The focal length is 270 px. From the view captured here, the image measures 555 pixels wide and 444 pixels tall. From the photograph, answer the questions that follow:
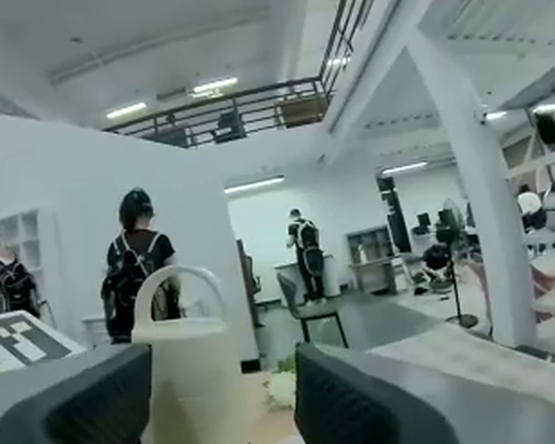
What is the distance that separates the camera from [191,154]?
2.58m

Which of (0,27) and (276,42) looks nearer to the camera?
(0,27)

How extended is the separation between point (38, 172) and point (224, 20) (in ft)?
16.03

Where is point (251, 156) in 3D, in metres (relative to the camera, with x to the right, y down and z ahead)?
(-0.422, -1.110, 4.505)

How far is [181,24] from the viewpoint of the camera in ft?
15.31

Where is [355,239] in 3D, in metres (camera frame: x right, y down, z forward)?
(1.500, 0.328, 5.244)

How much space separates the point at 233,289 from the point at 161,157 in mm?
1480

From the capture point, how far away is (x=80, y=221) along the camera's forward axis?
2.31m

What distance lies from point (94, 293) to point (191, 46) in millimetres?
5721

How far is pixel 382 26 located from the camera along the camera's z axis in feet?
6.72

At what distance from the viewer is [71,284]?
7.227 ft

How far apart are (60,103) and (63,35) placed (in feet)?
8.05

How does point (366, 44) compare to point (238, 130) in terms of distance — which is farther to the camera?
point (238, 130)

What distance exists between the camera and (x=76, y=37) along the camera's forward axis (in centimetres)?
384.3

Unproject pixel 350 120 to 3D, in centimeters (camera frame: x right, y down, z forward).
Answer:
(98.7, -132.1, 348.3)

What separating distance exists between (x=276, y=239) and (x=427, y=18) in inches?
162.57

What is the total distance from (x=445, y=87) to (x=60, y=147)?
3.67 m

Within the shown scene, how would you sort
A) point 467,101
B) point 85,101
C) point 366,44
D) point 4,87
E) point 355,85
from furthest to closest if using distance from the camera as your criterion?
point 85,101, point 4,87, point 355,85, point 366,44, point 467,101

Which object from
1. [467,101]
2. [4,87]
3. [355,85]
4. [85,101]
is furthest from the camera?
[85,101]

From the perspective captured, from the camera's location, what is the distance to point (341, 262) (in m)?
5.20

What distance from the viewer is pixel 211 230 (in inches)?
98.80

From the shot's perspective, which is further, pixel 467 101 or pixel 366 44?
pixel 366 44

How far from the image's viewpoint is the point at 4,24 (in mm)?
2693
